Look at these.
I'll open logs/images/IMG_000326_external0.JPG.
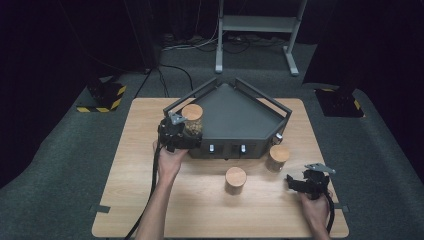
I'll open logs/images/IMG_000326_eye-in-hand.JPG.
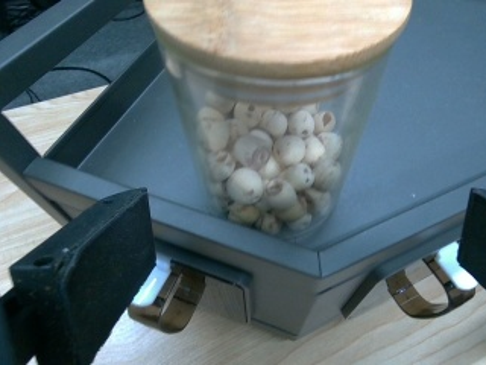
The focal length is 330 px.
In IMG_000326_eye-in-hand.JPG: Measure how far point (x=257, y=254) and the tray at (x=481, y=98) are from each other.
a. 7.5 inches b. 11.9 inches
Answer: a
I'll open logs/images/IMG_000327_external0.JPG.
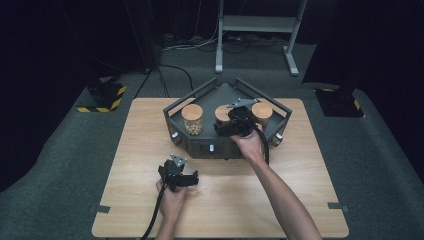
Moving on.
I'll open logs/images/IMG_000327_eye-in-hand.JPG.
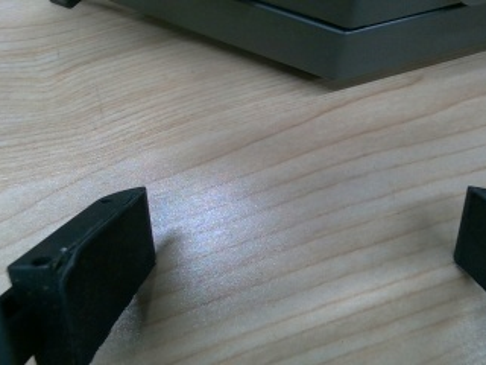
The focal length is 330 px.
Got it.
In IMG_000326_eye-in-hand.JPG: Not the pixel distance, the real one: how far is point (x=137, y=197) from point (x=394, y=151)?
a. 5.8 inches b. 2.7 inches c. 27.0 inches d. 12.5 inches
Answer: a
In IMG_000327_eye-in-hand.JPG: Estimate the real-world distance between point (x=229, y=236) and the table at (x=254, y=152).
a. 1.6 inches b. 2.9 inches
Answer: a
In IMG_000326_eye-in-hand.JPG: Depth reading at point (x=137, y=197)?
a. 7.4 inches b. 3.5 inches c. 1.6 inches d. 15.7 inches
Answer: b
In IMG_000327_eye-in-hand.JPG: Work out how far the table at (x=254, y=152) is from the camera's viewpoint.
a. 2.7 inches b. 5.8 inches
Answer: b
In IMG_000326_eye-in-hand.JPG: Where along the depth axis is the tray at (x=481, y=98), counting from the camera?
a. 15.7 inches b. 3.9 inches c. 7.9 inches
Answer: c
